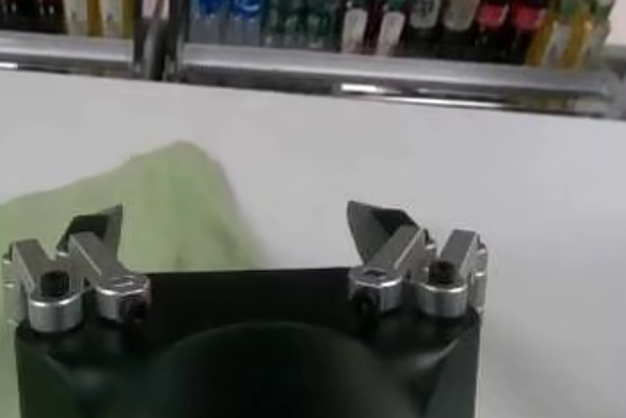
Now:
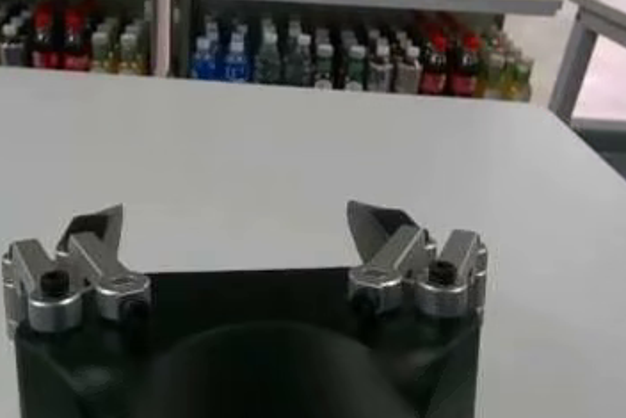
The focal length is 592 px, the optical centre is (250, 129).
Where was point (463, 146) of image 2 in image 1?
out of view
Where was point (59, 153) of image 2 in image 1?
out of view
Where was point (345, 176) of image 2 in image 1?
[575, 382]
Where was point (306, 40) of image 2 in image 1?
out of view
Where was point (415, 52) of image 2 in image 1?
out of view
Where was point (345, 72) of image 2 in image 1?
out of view
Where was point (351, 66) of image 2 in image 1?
out of view
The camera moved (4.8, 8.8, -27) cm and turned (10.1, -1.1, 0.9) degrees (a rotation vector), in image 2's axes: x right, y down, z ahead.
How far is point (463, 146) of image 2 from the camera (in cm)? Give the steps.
Same point in image 1: out of view, so can't triangulate
Estimated depth ≈ 51.9 cm
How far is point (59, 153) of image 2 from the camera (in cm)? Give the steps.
Same point in image 1: out of view, so can't triangulate
Estimated depth ≈ 45.9 cm
